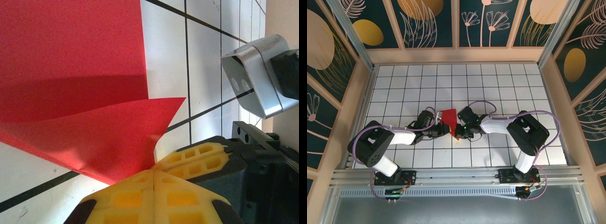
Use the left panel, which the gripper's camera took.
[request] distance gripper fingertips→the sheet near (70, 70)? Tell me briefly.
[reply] Right now, the sheet near (70, 70) is 6.8 centimeters from the gripper tips.
